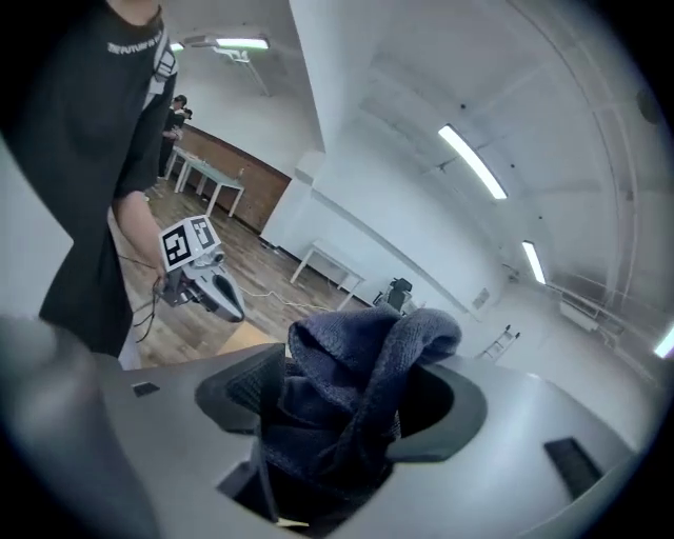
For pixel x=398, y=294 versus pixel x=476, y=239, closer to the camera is pixel x=398, y=294.
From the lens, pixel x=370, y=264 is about 336 centimeters away.
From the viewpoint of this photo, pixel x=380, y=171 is 274 centimeters away.
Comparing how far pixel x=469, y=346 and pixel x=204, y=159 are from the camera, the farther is pixel x=469, y=346.
